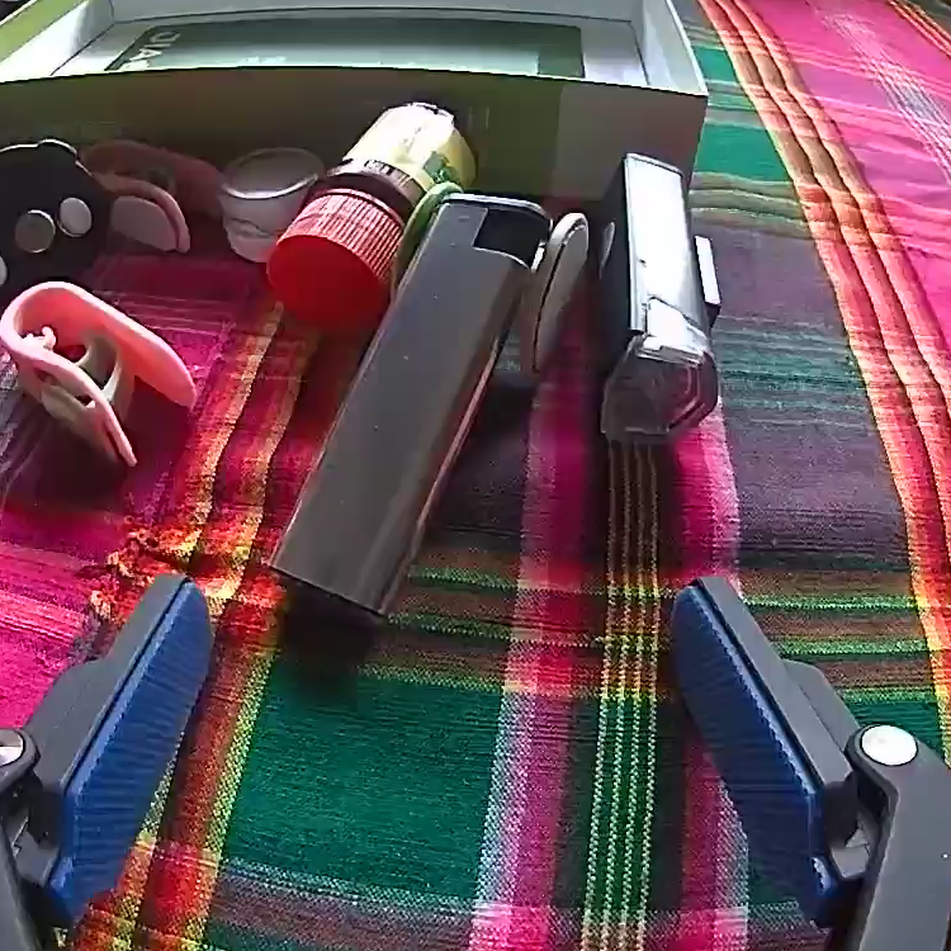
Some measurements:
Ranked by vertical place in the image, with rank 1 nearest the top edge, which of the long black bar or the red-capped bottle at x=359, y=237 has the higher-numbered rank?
the long black bar

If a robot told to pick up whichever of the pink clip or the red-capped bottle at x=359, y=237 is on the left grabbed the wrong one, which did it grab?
the red-capped bottle

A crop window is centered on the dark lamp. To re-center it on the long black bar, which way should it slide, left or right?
left

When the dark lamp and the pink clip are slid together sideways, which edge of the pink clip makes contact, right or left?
right

